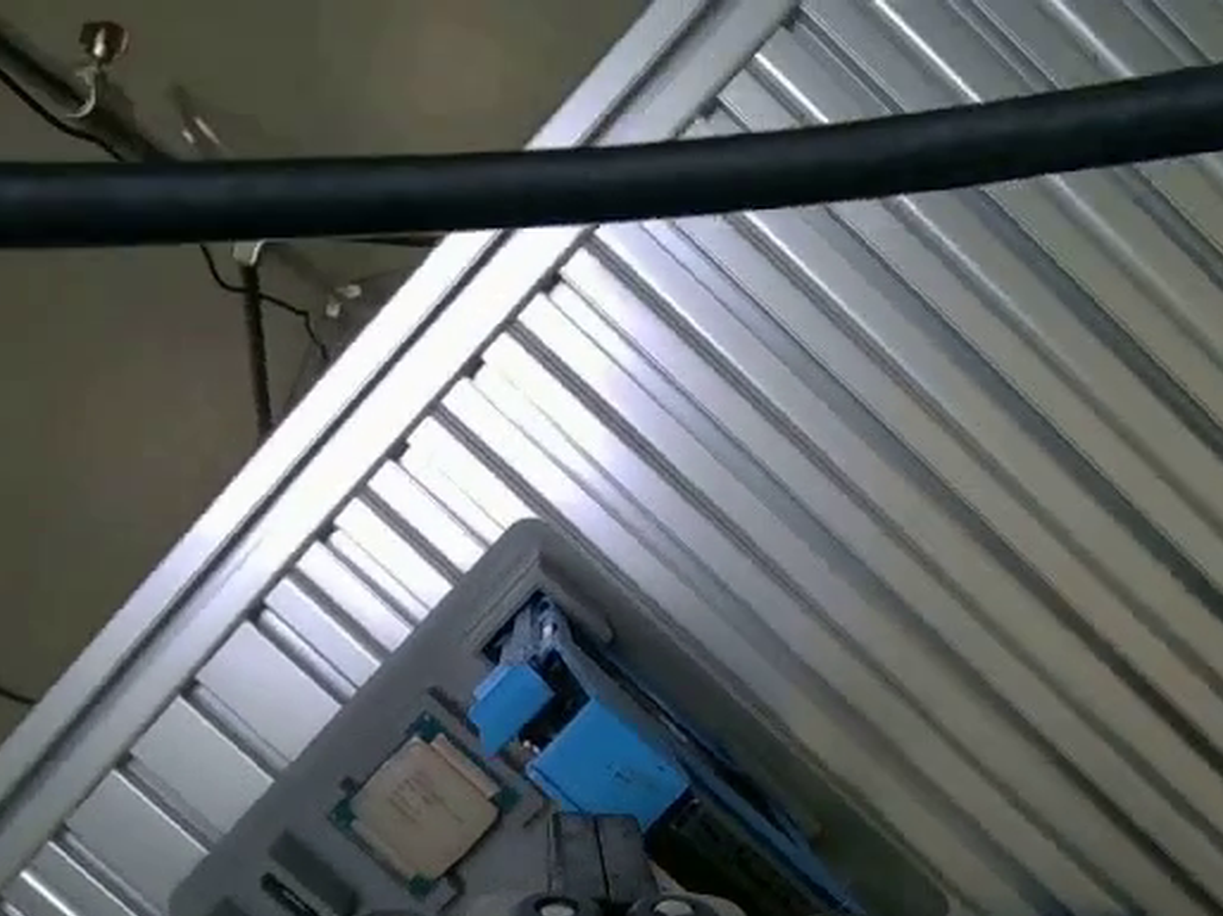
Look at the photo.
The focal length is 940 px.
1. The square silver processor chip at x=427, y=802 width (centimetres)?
Around 4.8 cm, I'd say.
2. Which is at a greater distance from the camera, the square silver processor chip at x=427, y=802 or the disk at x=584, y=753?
My answer is the square silver processor chip.
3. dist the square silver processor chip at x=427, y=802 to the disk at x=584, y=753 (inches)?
Around 6.3 in, point to point.
